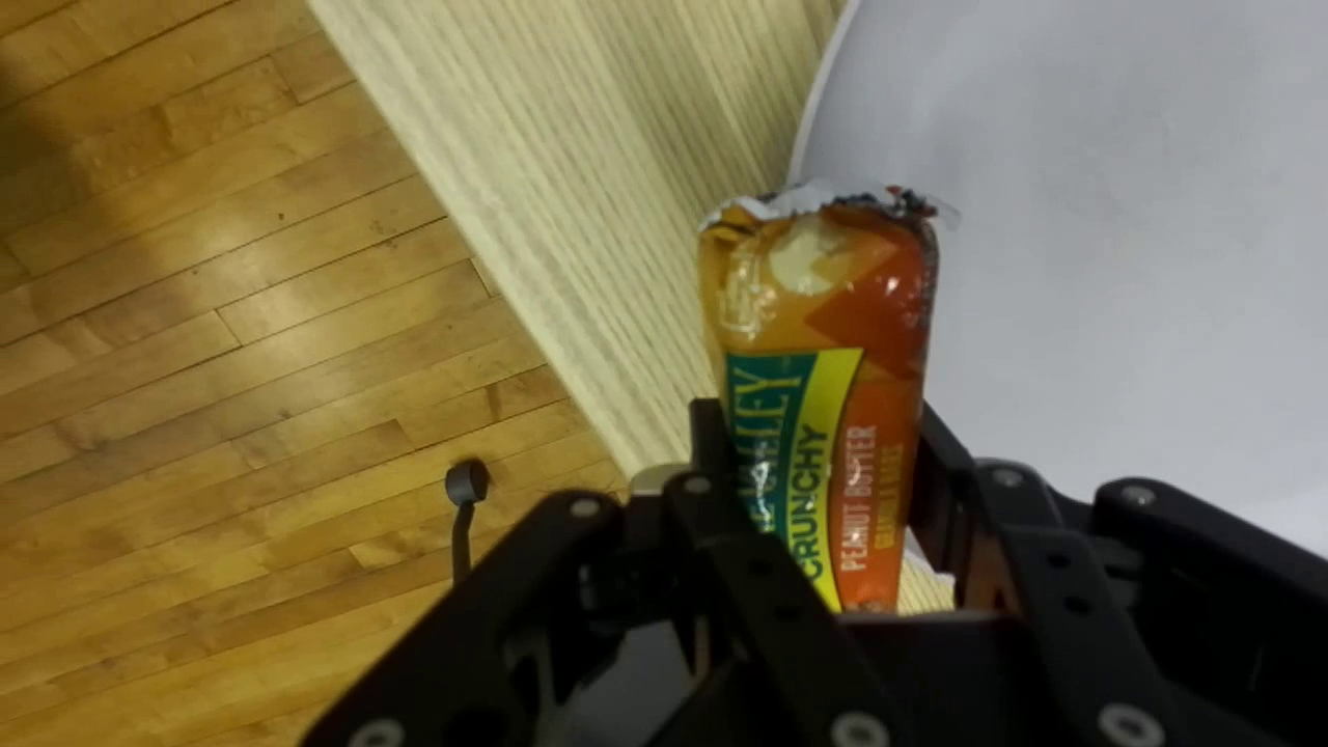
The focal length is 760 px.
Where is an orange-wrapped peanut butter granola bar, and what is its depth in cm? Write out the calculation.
Pixel: (820, 302)
Endpoints: (725, 404), (919, 404)
Apparent size = 919 − 725 = 194 px
Physical size ≈ 3.4 cm
Depth = focal length × physical size / apparent size = 760 × 3.4 / 194 = 13.3 cm
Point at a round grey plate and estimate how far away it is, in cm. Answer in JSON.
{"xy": [1121, 259], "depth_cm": 19.9}
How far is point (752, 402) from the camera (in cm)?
13.1
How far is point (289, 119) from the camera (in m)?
0.909
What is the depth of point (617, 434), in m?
0.224
